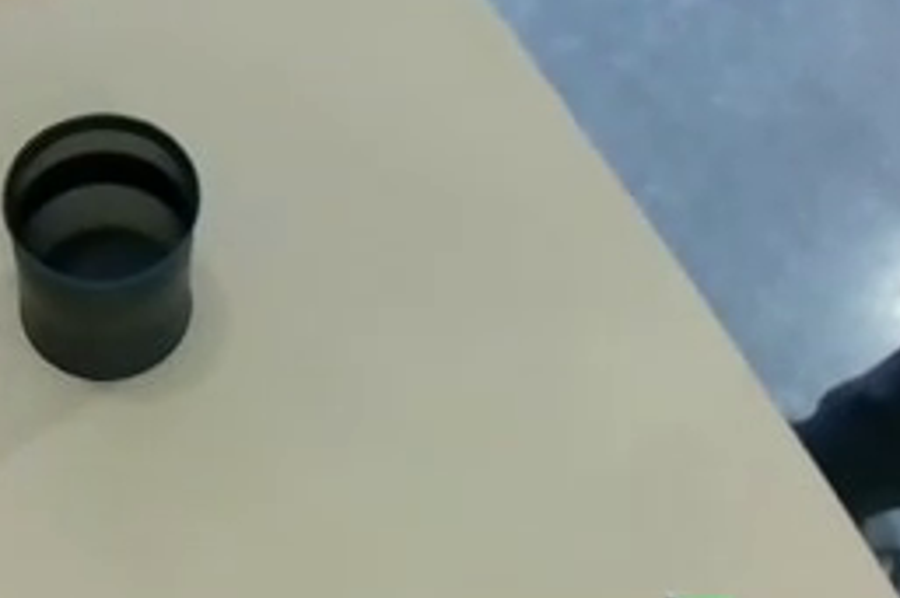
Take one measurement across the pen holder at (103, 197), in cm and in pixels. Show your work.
Actual span ≈ 12.0 cm
Edge pixels: (101, 117), (101, 379)
Apparent span = 379 - 117 = 262 px
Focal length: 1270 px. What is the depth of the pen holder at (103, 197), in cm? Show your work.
Distance from the camera = focal length * actual span / apparent span = 1270 * 12.0 / 262 = 58.2 cm
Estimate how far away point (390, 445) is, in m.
0.585
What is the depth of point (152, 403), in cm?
58.3
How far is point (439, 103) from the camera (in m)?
0.679
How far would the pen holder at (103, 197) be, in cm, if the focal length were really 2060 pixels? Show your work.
Distance from the camera = focal length * actual span / apparent span = 2060 * 12.0 / 262 = 94.4 cm
